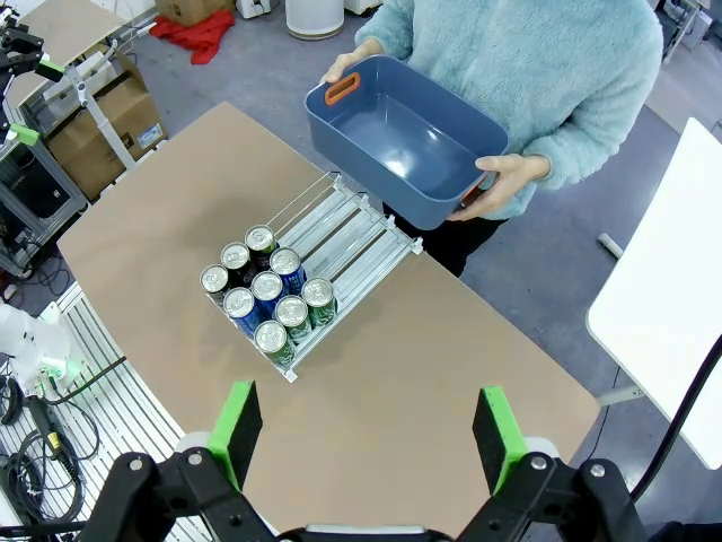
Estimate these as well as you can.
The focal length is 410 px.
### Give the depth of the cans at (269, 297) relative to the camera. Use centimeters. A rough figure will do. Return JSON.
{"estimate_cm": 64}

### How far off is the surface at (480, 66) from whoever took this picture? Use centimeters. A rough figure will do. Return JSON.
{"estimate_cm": 59}

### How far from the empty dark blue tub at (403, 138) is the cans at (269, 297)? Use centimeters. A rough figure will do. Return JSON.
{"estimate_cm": 36}

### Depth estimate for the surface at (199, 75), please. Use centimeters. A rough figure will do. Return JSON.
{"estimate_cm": 224}

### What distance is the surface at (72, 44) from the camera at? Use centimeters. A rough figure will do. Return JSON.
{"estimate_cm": 117}

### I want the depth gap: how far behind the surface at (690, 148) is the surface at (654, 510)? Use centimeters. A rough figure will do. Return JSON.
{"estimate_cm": 38}

